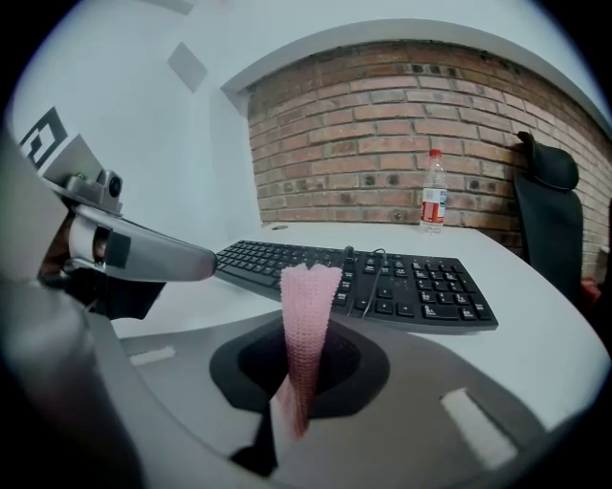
which farther the surface at (x=265, y=193) vs the surface at (x=355, y=159) - The surface at (x=265, y=193).
the surface at (x=413, y=230) compared to the surface at (x=274, y=306), nearer - The surface at (x=274, y=306).
the surface at (x=406, y=160) z distance from camera - 37.6 cm.
the surface at (x=198, y=262) z distance from camera - 9.0 cm.
viewer distance to the surface at (x=379, y=204) - 46.2 cm.
the surface at (x=265, y=193) distance from the surface at (x=406, y=160) - 58.4 cm.
